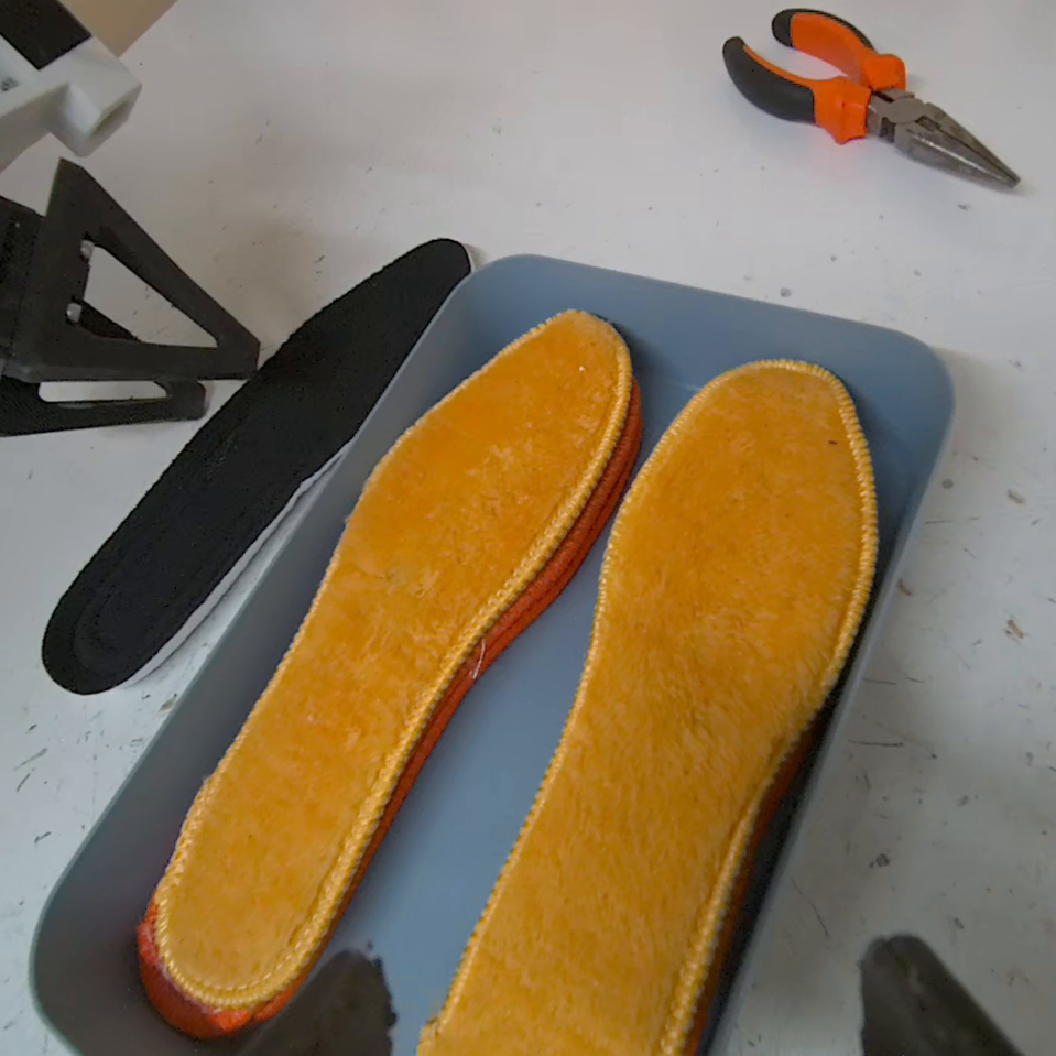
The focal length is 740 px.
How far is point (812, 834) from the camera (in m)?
0.213
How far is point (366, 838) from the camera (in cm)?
21.7
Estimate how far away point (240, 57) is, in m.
0.498
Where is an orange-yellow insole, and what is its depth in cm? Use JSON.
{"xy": [738, 569], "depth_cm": 21.8}
